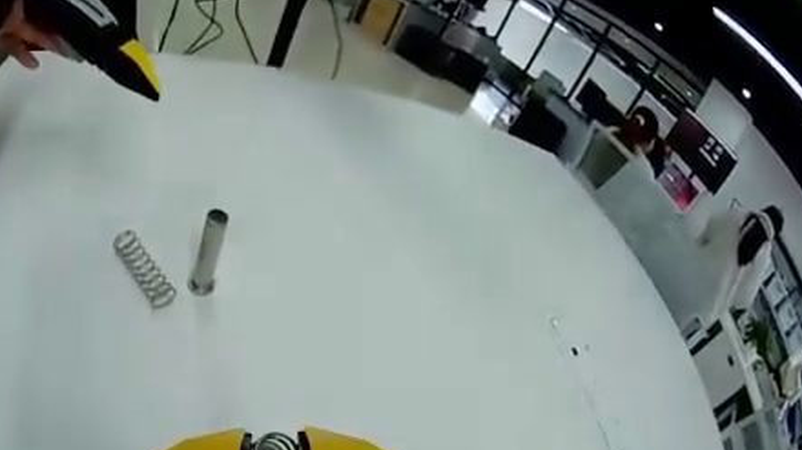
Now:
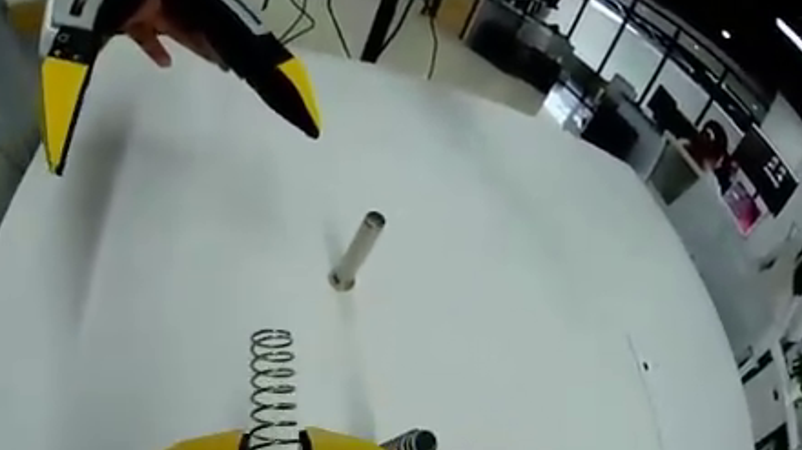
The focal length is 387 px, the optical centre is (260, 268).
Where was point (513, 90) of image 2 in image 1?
[437, 90]
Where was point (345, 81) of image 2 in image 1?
[234, 80]
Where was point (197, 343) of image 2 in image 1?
[51, 349]
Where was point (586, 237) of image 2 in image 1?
[497, 224]
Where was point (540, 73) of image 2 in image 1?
[466, 74]
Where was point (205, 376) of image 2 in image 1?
[57, 382]
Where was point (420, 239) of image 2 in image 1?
[296, 234]
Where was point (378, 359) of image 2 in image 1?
[240, 361]
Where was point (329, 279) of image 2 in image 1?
[188, 285]
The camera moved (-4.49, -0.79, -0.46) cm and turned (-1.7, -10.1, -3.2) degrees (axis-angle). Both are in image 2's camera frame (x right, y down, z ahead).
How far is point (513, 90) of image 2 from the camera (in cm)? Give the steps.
Same point in image 1: (437, 90)
Lens distortion: too large to triangulate
Depth by eye ≈ 312.5 cm
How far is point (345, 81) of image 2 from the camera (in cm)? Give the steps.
Same point in image 1: (234, 80)
Lens distortion: too large to triangulate
Depth by eye ≈ 43.9 cm
